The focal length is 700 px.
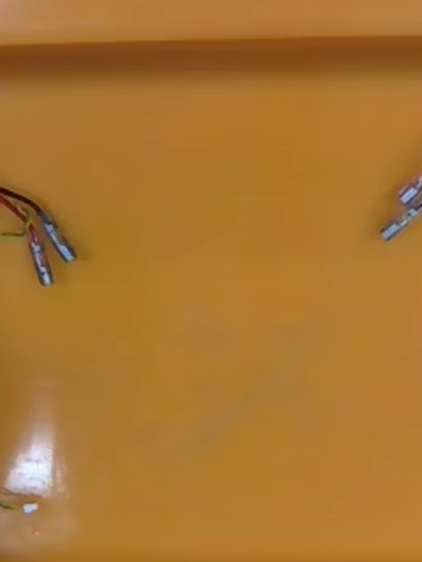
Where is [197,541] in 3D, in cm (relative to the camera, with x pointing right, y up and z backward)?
(-0.6, -12.0, -31.9)

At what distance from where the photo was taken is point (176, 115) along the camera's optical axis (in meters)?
0.251

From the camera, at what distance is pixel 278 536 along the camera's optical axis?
0.315 metres

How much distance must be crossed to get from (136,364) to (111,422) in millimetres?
31

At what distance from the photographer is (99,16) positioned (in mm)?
182

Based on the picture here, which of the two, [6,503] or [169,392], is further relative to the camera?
[6,503]

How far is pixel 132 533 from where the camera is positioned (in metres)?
0.321

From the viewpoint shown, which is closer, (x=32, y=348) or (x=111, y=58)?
(x=111, y=58)

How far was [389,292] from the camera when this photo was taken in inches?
10.57

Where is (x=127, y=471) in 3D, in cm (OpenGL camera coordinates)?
(-3.6, -8.4, -30.9)

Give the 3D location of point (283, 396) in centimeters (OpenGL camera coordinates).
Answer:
(3.1, -4.8, -28.9)

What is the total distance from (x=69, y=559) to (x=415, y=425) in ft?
0.565

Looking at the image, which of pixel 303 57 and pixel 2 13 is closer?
pixel 2 13

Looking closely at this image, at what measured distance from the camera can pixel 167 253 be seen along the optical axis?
27.1 cm

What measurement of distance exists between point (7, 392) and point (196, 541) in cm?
10.9

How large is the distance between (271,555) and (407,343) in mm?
121

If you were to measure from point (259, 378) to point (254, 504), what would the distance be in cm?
6.4

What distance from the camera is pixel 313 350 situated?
280 mm

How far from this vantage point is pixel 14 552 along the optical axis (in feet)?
1.087

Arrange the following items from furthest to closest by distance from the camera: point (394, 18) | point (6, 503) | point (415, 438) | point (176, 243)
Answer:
point (6, 503) > point (415, 438) > point (176, 243) > point (394, 18)

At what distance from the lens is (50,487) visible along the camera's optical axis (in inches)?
12.43

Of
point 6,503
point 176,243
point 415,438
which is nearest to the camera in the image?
point 176,243

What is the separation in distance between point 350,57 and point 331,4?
66 millimetres
